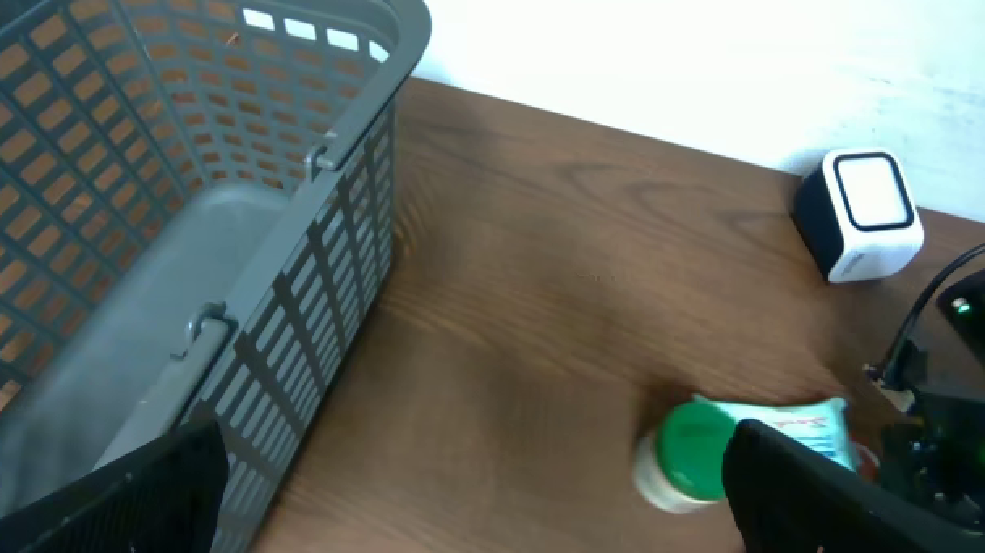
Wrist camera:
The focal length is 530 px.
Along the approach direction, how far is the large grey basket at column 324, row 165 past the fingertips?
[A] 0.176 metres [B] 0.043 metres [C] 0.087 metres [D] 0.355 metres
[A]

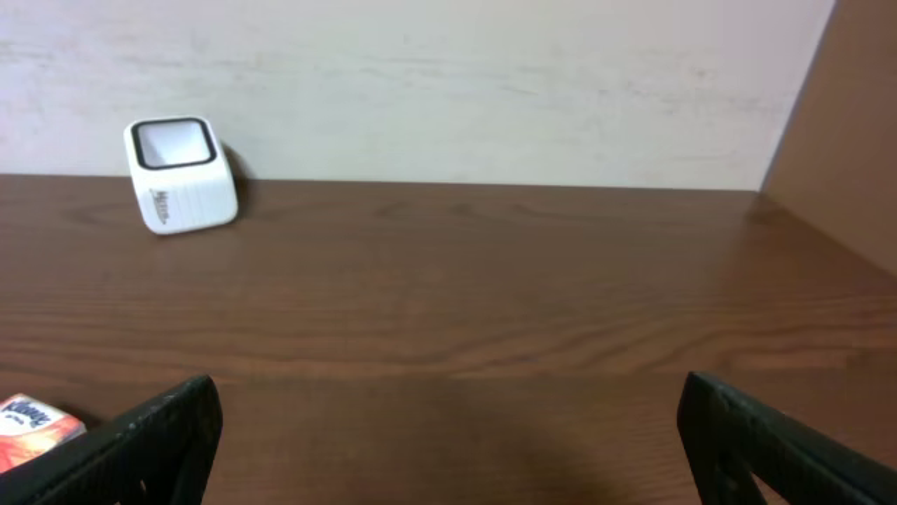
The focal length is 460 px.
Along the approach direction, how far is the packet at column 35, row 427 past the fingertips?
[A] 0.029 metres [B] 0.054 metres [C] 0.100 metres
[C]

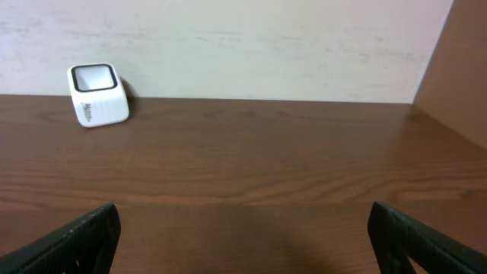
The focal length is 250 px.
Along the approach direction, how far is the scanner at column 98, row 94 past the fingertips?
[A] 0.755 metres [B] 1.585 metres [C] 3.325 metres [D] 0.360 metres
[D]

